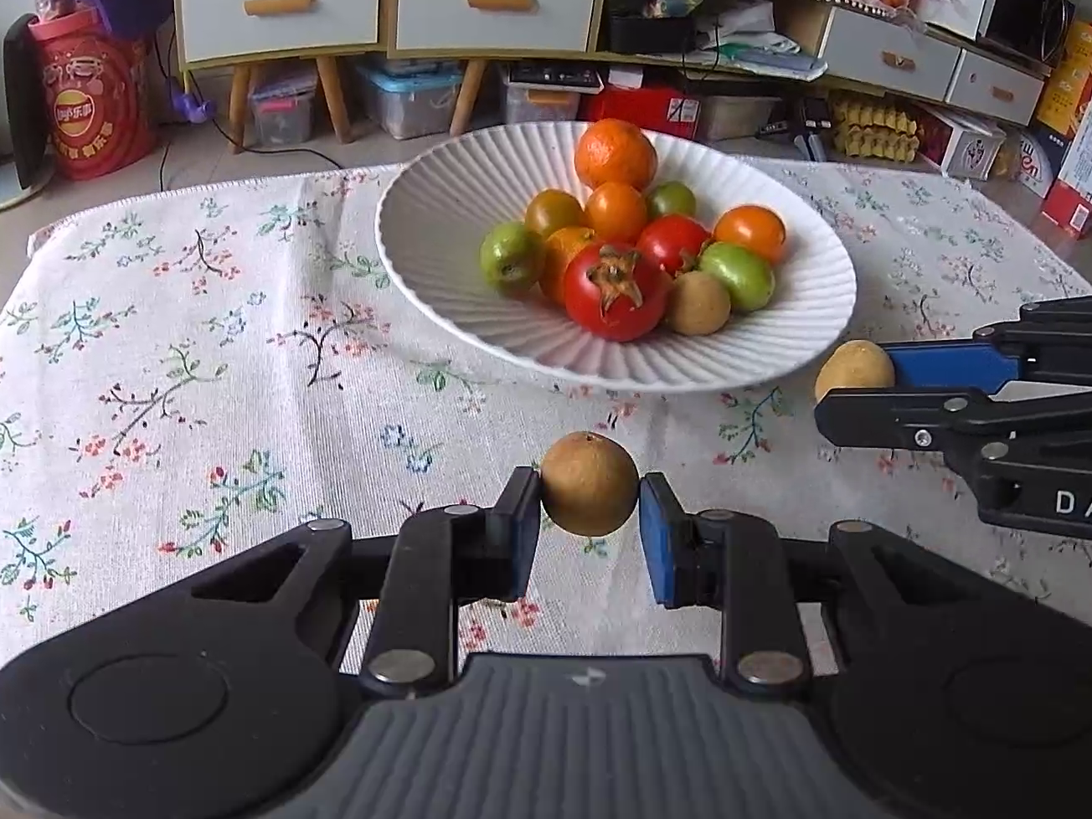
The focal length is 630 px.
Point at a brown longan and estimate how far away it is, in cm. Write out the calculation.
Location: (590, 481)
Edge pixels: (589, 431), (589, 537)
Size in pixels = 537 - 431 = 106 px
Real size ≈ 2.5 cm
Depth = focal length × real size / size in pixels = 630 × 2.5 / 106 = 14.9 cm
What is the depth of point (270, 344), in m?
0.231
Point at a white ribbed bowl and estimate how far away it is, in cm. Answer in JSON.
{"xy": [456, 188], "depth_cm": 28.4}
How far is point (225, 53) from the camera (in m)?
0.853
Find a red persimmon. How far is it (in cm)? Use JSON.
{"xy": [615, 291], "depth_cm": 21.1}
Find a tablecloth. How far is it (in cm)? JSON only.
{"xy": [188, 355], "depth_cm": 22.0}
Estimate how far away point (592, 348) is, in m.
0.219
